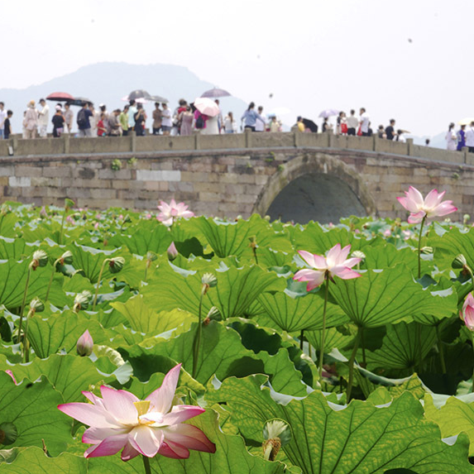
How far does the flower petal @ (x=165, y=392) lie from the point of view of this shot, in meters? Return JSON.

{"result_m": 1.95}

How far off is the pink lotus flower @ (x=140, y=423) from whoever took this picture, in meters? Return JSON.

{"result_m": 1.93}

am i right that the surface at (x=212, y=356) is further from camera than the surface at (x=309, y=406)
Return JSON.

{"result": true}

The surface at (x=309, y=406) to the pink lotus flower @ (x=140, y=423), how far, in meters? Return JSON.

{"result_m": 0.39}

How far do you reckon the surface at (x=165, y=399) is from the flower petal @ (x=165, y=392), in meters? Return JSON.

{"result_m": 0.01}

